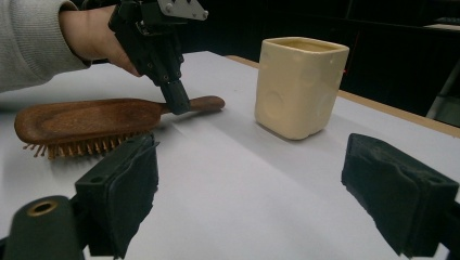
If image x increased to the left instead, would the x of the cup located at (x=302, y=62) minus the x of the wooden hairbrush located at (x=80, y=127) be positive or negative? Answer: Negative
Bucketing x into two bins where bin 0 is the right half, which does the wooden hairbrush located at (x=80, y=127) fall in, column 0 or column 1? Answer: Column 1
